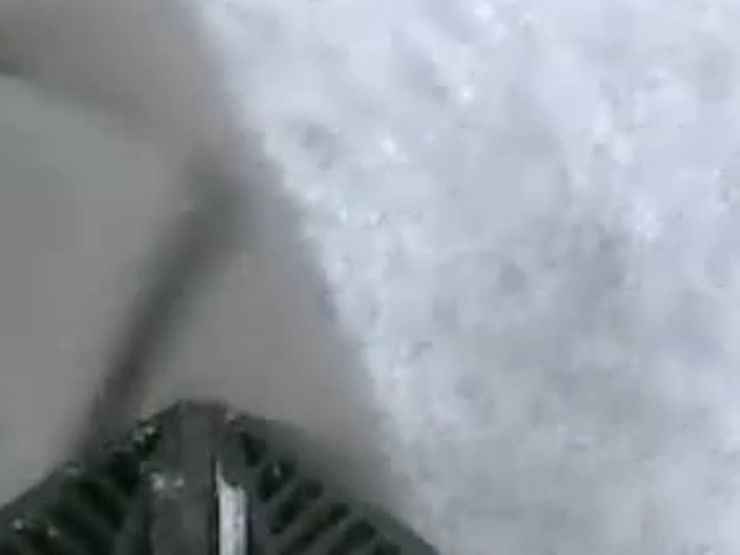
From where the picture was taken, pixel [553, 178] is about 15.3 centimeters away.
Depth-wise, of pixel [561, 74] and pixel [165, 6], the nearer is pixel [165, 6].
Seen from the camera, pixel [363, 19] lies at a depth of 14.1 centimeters.
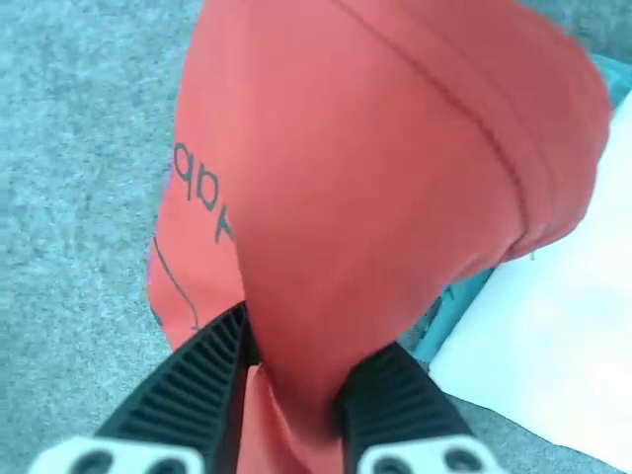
From where the picture was taken, pixel [168, 142] is about 23.7 centimeters away.
Seen from the camera, pixel [16, 365] lies at a depth of 26.4 centimeters.
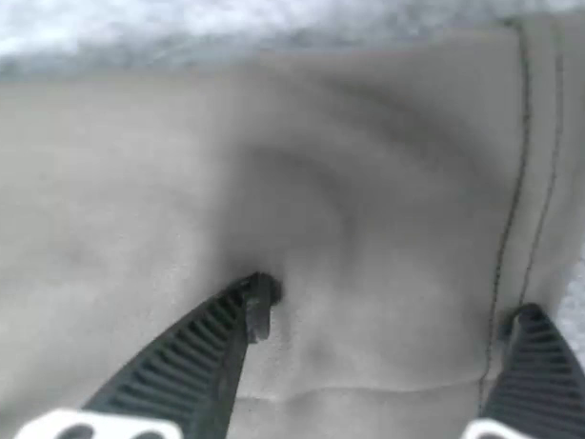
From where the picture was taken, pixel [514, 89] is about 10.2 centimeters away.
Seen from the camera, the green shirt near [319, 180] lies at a depth of 11.9 centimeters.
